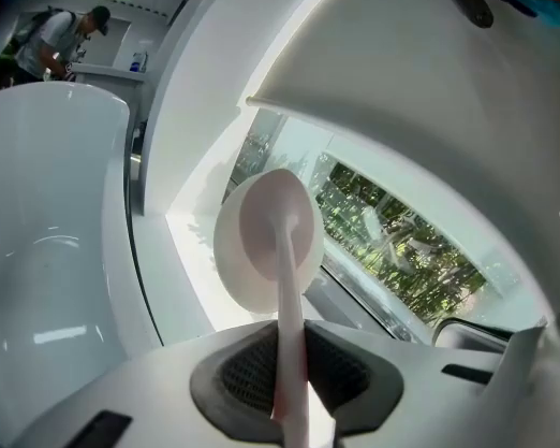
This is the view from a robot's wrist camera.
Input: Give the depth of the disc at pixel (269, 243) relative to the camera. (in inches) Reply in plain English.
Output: Depth: 5.0 inches.
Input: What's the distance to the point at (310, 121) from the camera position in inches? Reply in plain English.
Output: 9.0 inches from the camera.
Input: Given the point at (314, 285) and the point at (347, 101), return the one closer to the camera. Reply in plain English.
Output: the point at (347, 101)
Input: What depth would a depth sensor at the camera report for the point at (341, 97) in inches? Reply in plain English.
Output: Depth: 7.7 inches.
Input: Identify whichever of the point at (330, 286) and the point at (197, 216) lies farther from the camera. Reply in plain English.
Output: The point at (197, 216) is further away.
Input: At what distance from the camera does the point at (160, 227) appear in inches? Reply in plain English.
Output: Close to 13.2 inches.
